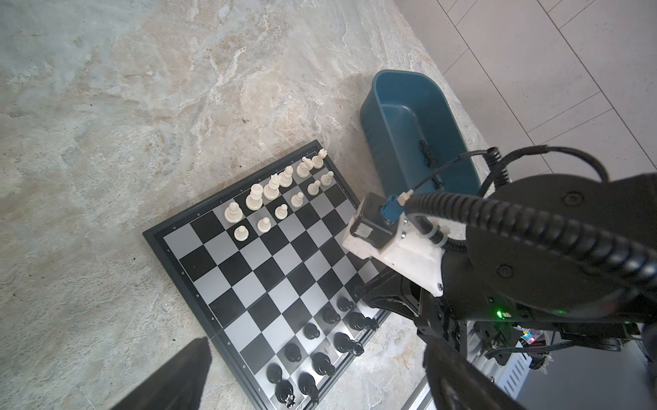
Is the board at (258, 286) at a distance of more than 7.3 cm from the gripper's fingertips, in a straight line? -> yes
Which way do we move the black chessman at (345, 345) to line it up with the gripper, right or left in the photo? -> left
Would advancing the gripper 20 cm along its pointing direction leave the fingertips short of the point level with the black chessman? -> no
